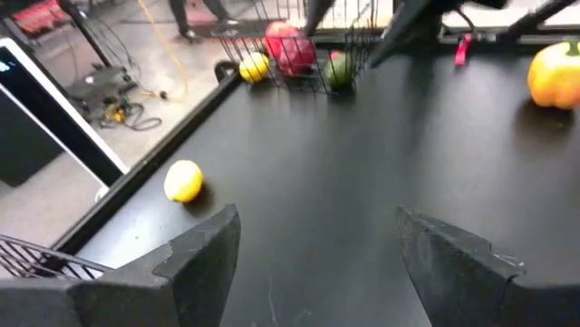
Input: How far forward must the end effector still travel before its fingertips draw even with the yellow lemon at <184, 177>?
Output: The yellow lemon at <184, 177>: 29.4 cm.
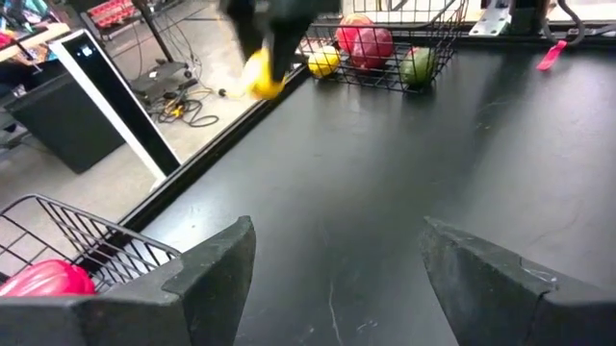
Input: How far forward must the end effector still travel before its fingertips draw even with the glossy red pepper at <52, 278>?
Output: The glossy red pepper at <52, 278>: 17.4 cm.
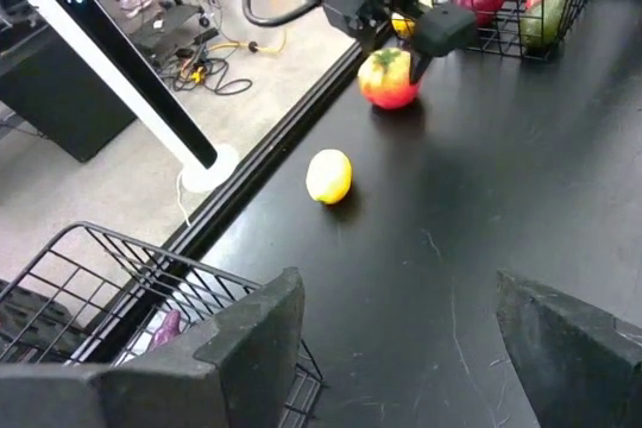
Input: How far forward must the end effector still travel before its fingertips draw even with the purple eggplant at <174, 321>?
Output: The purple eggplant at <174, 321>: 23.4 cm.
